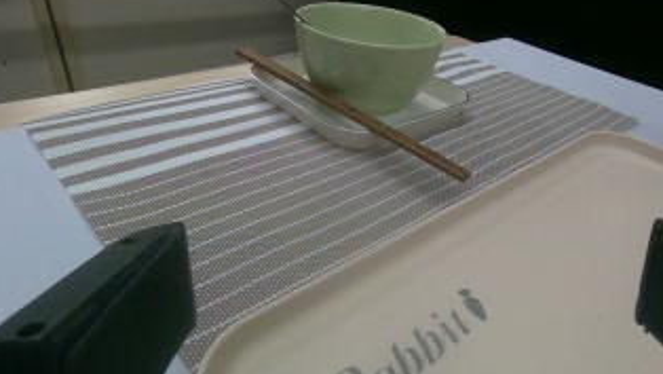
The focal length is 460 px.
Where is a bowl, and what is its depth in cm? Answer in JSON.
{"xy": [370, 45], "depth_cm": 31.2}
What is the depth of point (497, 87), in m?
0.475
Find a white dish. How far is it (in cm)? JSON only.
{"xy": [429, 115], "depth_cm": 35.6}
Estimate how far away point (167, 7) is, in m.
1.427
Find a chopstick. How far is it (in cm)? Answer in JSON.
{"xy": [250, 53], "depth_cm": 39.7}
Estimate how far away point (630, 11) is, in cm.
109.4
